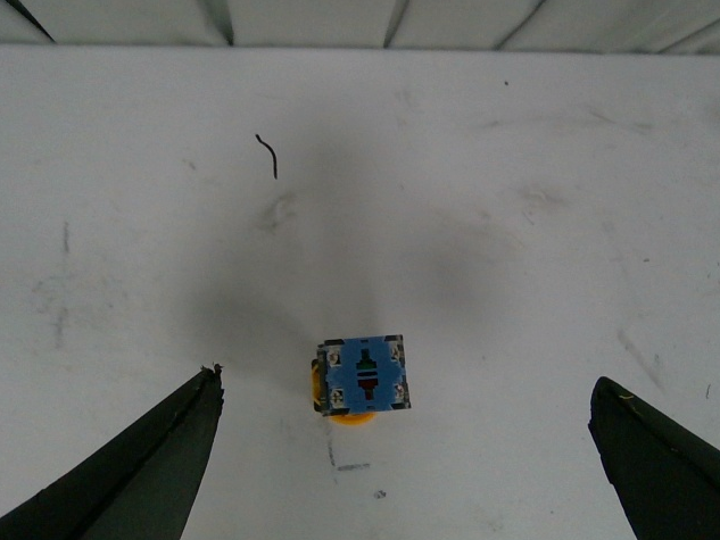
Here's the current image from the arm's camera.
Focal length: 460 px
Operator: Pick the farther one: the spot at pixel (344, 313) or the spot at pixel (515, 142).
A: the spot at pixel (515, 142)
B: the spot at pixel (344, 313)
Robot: A
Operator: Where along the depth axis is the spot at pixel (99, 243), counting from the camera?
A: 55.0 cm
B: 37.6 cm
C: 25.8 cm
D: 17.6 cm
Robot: C
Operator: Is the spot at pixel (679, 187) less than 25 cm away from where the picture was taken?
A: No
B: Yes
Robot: A
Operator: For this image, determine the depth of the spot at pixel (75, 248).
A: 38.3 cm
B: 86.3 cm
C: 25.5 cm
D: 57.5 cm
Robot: C
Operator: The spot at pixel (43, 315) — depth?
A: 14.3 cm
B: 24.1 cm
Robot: B
